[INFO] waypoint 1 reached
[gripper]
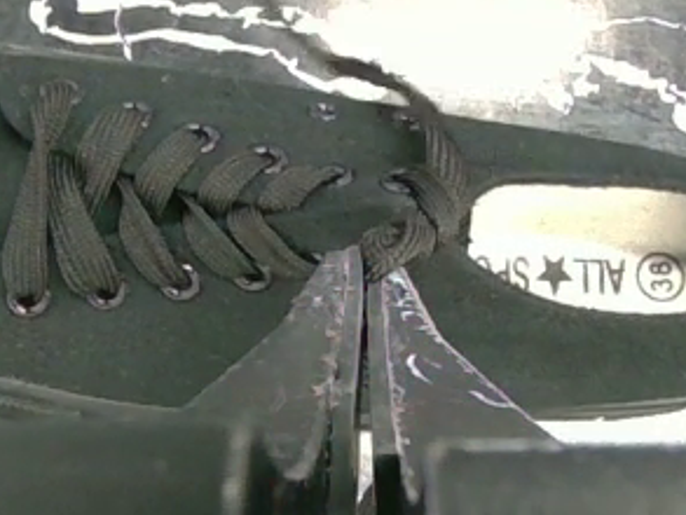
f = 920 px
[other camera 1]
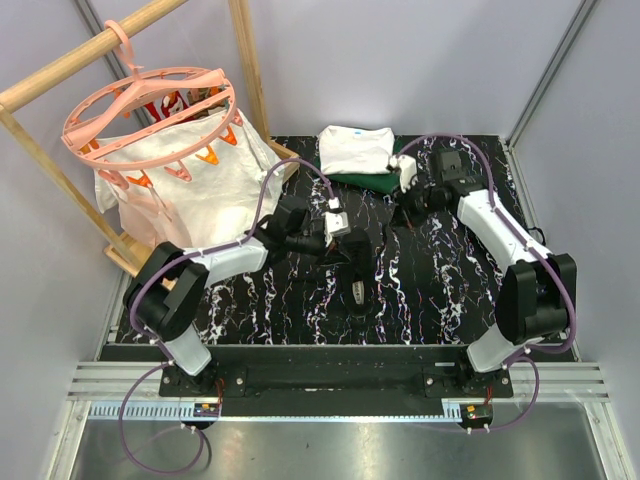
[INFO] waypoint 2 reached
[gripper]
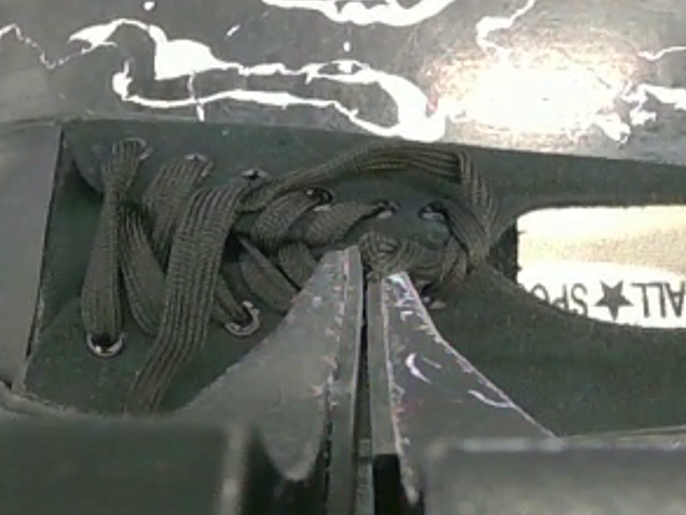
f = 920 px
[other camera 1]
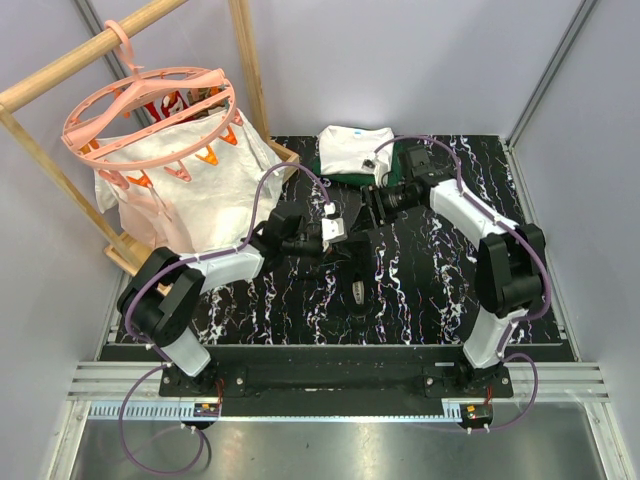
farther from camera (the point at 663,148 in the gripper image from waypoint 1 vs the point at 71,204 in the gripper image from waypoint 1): the point at 663,148 in the gripper image from waypoint 1
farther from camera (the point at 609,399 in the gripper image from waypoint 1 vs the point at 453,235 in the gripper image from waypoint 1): the point at 609,399 in the gripper image from waypoint 1
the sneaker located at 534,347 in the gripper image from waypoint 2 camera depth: 20 cm
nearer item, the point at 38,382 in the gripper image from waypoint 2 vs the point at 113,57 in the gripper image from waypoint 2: the point at 38,382 in the gripper image from waypoint 2
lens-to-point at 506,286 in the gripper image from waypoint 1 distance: 19 cm
